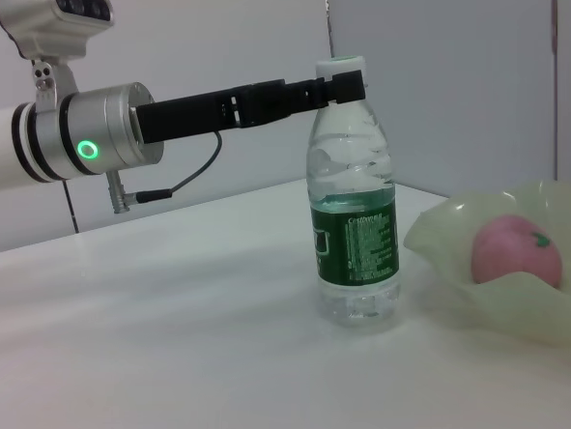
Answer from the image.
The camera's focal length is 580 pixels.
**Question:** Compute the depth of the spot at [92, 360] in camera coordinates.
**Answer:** 433 millimetres

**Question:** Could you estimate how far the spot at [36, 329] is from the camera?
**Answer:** 498 millimetres

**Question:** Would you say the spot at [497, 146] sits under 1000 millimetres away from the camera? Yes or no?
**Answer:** yes

